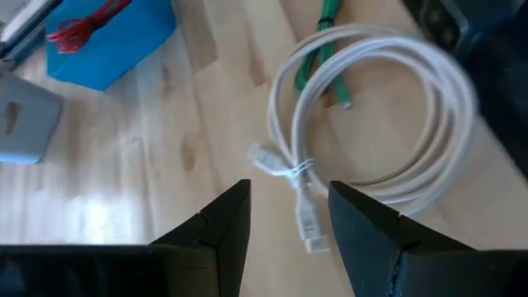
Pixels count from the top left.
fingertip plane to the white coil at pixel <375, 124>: 12 centimeters
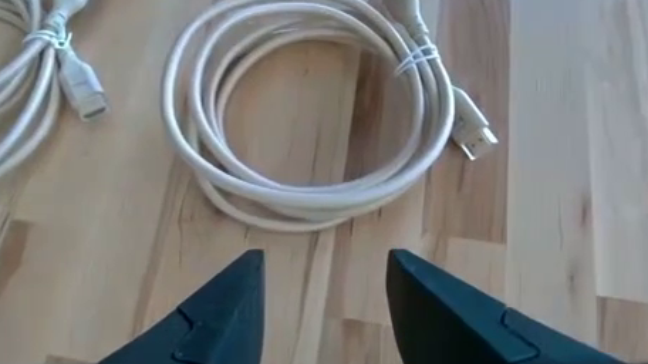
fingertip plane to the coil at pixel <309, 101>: 18 centimeters
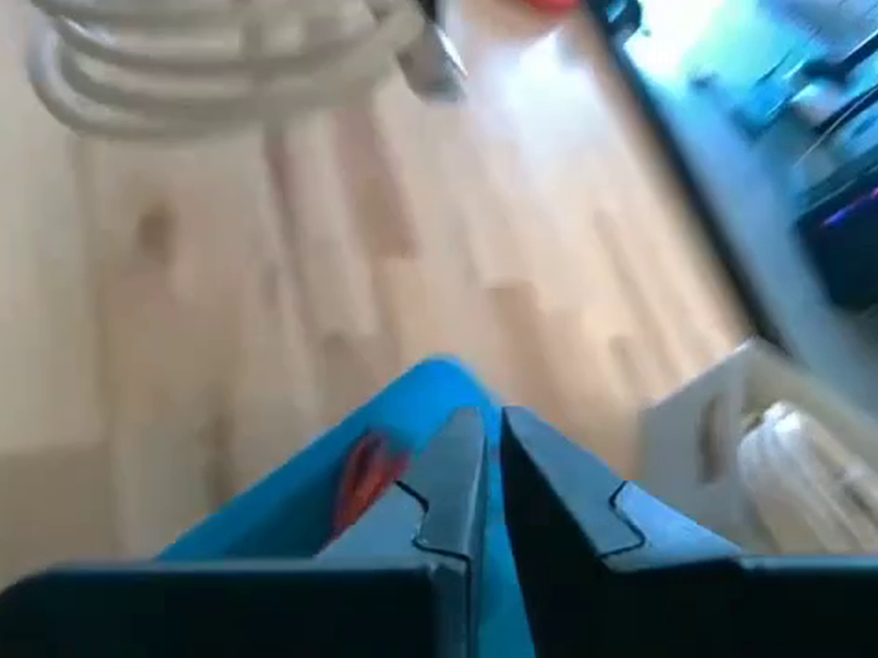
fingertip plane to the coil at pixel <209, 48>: 31 centimeters
